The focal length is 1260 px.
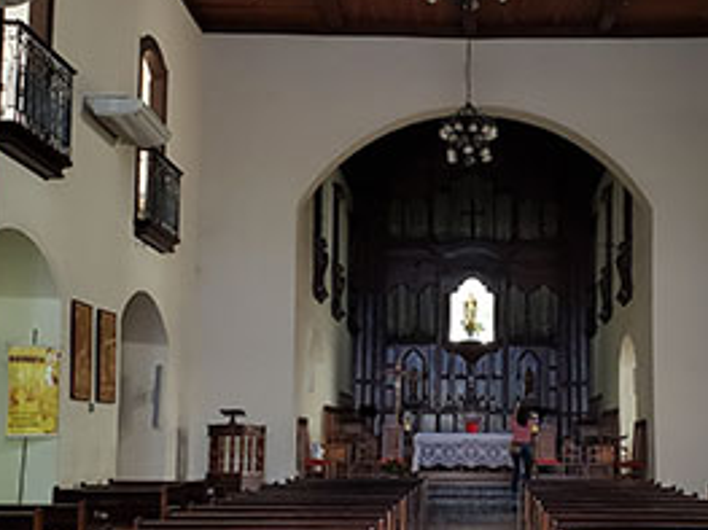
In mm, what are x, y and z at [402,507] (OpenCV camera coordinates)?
(391, 1950, 10052)

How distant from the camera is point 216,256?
49.3 ft

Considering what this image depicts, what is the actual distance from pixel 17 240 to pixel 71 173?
39.8 inches

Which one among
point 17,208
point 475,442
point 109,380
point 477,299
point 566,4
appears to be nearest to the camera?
point 17,208

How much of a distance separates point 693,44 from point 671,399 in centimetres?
426

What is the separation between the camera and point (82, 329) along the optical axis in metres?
10.9

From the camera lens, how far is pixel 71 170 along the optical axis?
1067 centimetres

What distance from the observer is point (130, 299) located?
12.7m

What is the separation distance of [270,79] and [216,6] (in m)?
1.12

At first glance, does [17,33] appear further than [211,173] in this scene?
No

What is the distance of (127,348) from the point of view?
45.4 ft

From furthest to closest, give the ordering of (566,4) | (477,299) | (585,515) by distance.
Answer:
(477,299) → (566,4) → (585,515)

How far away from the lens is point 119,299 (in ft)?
39.5

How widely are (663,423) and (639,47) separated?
14.8 ft

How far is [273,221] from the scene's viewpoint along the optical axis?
14994 millimetres

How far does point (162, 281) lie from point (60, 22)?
3861mm

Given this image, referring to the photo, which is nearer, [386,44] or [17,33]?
[17,33]

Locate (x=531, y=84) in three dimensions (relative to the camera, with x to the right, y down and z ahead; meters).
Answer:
(2.13, -2.16, 15.02)

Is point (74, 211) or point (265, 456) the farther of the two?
point (265, 456)

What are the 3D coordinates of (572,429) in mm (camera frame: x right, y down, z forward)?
(4014, 3021, 22850)

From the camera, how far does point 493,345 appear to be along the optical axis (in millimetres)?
23460

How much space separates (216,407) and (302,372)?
1508 mm

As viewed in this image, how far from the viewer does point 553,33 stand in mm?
14948
